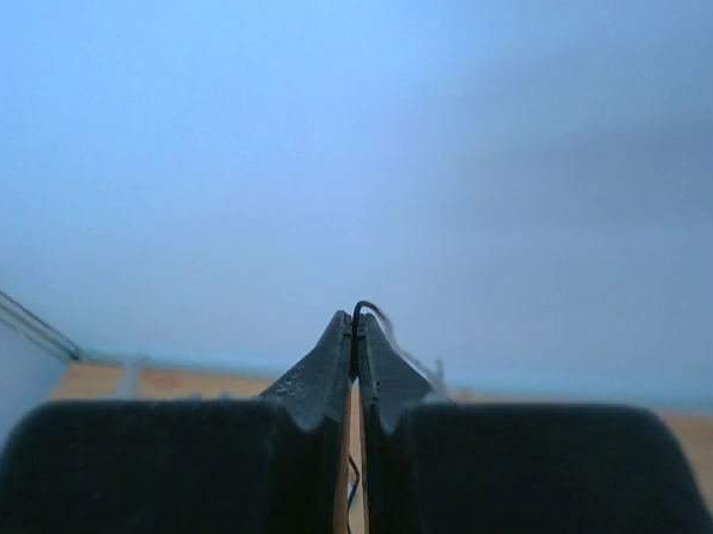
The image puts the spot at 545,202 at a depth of 357 mm.
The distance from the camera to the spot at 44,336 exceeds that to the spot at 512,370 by 312 mm.
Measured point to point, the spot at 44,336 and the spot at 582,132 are 965 mm apart.
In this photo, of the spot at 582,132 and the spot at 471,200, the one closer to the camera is the spot at 582,132.
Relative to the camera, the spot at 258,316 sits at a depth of 617 mm.
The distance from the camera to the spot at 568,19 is 256 mm.
